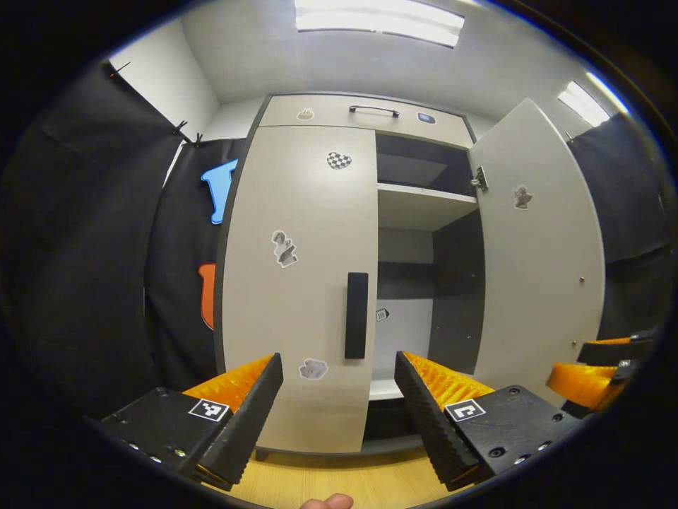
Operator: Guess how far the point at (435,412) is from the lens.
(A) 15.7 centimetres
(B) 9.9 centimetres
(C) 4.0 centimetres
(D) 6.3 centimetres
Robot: (D)
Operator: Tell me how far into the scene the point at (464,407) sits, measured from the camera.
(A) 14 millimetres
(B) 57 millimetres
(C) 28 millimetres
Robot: (B)
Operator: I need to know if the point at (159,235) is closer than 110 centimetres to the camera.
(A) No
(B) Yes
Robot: (B)
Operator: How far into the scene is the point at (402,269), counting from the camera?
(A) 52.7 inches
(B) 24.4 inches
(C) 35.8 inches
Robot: (B)
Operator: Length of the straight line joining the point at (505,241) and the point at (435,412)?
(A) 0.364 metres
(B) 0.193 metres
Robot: (A)
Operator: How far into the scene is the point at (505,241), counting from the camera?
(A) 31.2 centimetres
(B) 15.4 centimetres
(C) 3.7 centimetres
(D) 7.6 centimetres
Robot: (A)
